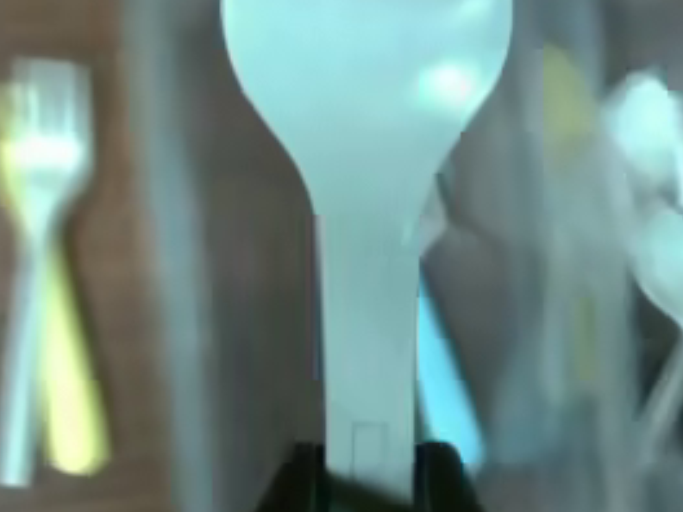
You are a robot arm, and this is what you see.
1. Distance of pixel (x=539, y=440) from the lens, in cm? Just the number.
38.0
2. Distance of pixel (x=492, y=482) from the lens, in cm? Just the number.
37.8
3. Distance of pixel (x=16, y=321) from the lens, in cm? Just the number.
35.1
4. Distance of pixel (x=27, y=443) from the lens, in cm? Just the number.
35.2
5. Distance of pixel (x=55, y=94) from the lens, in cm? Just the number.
35.2
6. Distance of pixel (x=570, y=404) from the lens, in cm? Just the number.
38.1
